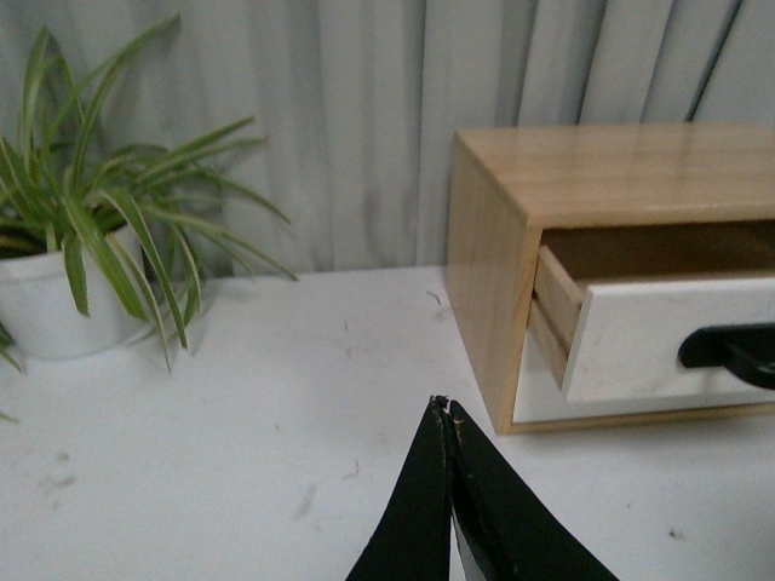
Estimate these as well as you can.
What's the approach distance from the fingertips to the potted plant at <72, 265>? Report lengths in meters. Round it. To be level with the potted plant at <72, 265>, the gripper must still advance 0.26 m.
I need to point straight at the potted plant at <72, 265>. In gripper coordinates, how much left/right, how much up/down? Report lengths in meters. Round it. The sideways and vertical offset from the gripper's axis to the potted plant at <72, 265> is 0.26 m to the left and 0.10 m down.
